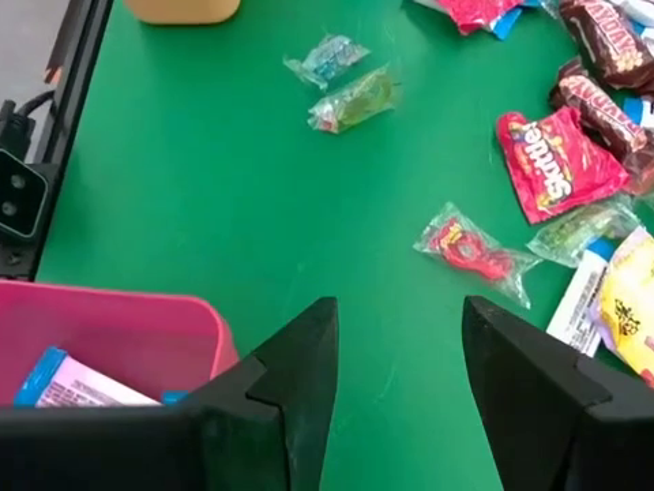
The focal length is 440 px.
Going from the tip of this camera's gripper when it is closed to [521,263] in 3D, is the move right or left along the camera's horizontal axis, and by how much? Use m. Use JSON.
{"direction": "right", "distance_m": 0.103}

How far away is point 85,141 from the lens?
1.076 ft

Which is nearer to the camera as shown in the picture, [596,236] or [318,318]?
[318,318]

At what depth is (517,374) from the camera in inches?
3.06

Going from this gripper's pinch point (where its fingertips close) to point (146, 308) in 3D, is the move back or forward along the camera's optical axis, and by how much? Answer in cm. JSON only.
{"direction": "forward", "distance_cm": 11.5}

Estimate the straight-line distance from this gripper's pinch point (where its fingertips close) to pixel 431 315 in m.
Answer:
0.17

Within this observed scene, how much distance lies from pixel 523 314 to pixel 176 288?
21.5cm

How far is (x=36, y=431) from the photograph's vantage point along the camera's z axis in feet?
0.12

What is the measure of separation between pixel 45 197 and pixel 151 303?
14.3cm

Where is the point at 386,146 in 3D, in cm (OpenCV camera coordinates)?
(4.3, -7.0, 31.1)

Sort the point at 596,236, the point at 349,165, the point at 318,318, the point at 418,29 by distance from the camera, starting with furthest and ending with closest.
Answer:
1. the point at 418,29
2. the point at 349,165
3. the point at 596,236
4. the point at 318,318

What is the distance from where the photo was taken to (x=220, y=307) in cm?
27.6

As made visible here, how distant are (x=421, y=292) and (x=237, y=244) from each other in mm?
121

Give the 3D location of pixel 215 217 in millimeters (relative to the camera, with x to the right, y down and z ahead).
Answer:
(-73, -19, 299)

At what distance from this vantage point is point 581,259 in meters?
0.26

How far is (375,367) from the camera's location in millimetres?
256

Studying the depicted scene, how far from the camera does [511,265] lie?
10.55 inches

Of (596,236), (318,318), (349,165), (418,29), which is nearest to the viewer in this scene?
(318,318)

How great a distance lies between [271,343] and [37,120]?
326mm

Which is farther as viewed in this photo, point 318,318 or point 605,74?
point 605,74

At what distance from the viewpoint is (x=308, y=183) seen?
0.30m

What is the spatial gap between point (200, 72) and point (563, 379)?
34.6 cm

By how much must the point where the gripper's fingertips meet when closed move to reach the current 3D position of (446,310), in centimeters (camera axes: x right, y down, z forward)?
(5.5, 2.1, 15.8)

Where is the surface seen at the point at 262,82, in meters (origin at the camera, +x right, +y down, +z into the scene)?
(-0.048, -0.123, 0.338)

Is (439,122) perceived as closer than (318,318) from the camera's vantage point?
No

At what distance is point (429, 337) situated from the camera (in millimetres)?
261

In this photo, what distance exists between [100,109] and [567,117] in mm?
332
